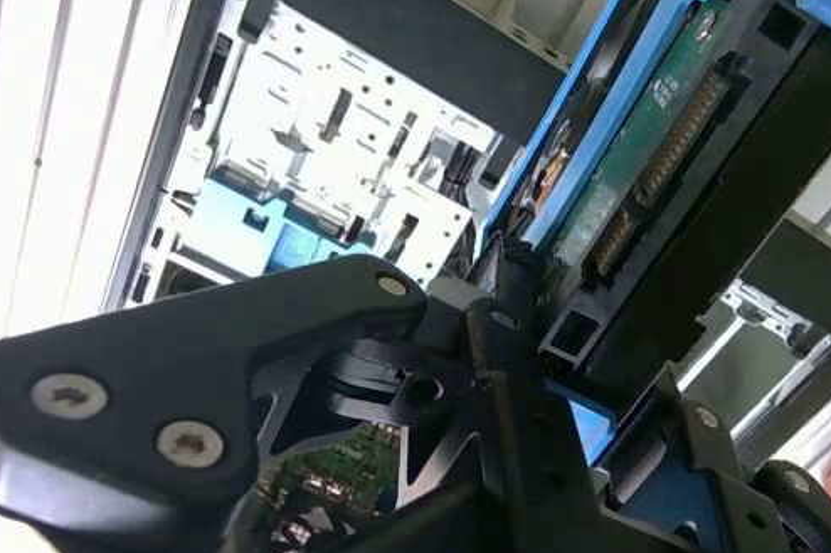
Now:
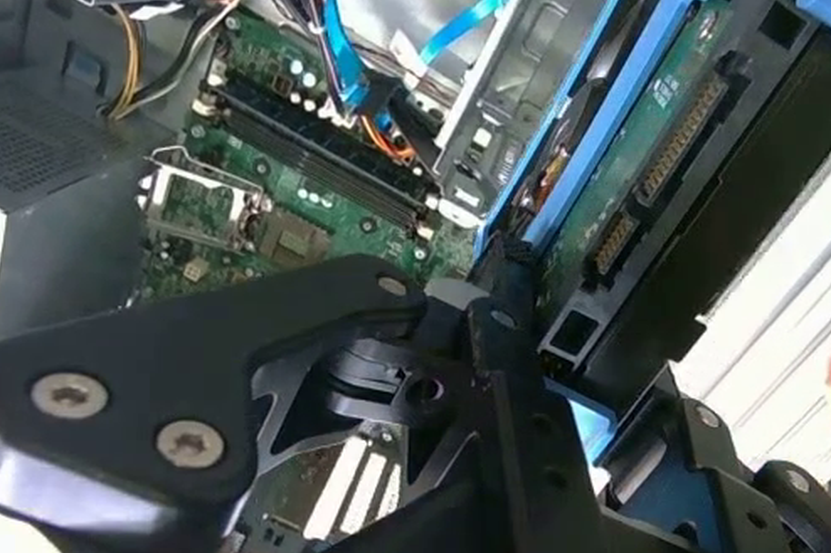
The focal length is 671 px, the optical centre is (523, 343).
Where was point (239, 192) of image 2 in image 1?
hidden
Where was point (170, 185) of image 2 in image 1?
hidden
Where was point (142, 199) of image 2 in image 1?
hidden
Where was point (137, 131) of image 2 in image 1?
hidden
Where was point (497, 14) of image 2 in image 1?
hidden
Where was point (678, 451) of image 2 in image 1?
on the gripper
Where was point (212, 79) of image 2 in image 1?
hidden
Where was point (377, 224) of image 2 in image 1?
hidden
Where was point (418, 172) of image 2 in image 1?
hidden
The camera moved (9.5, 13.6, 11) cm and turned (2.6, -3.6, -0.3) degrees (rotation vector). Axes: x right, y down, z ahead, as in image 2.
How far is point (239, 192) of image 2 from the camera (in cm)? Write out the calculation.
Match in image 1: hidden, so can't triangulate
Depth: about 42.6 cm
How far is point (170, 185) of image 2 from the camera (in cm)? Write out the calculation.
Match in image 1: hidden, so can't triangulate
Depth: about 42.1 cm
